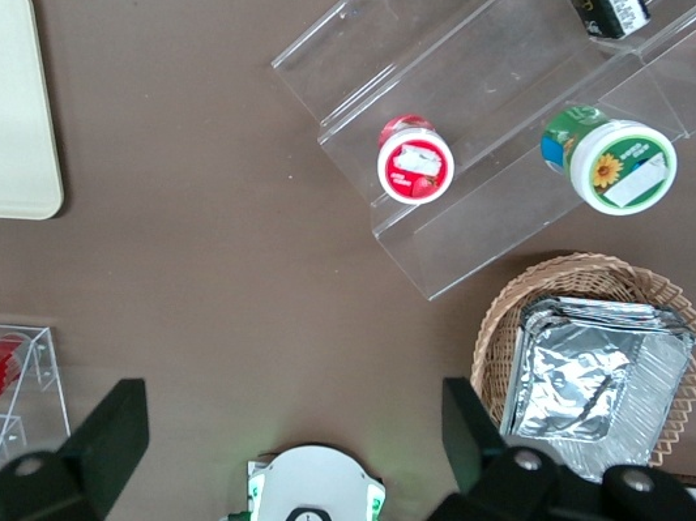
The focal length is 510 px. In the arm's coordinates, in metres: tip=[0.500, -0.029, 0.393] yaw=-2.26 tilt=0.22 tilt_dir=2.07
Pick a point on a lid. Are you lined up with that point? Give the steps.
Lid: pixel (622, 166)
Spot straight below the gripper: (352, 134)
Error right in the image ≈ 0.168 m
Error up in the image ≈ 0.026 m (as if seen from straight overhead; perspective puts the point's pixel below the landing spot)
Image right, in the arm's axes = (cos(yaw), sin(yaw)) = (cos(-2.26), sin(-2.26)) = (-0.636, -0.772)
Image up, in the arm's axes = (-sin(yaw), cos(yaw)) = (0.772, -0.636)
Move = error right × image right + error up × image up = 0.168 × (-0.636, -0.772) + 0.026 × (0.772, -0.636) = (-0.087, -0.146) m
Goal = tip + move = (0.500, -0.029) + (-0.087, -0.146) = (0.413, -0.175) m
Distance to move = √((-0.087)² + (-0.146)²) = 0.170 m
Lined up (within 0.02 m)? 0.170 ≥ 0.02, so no
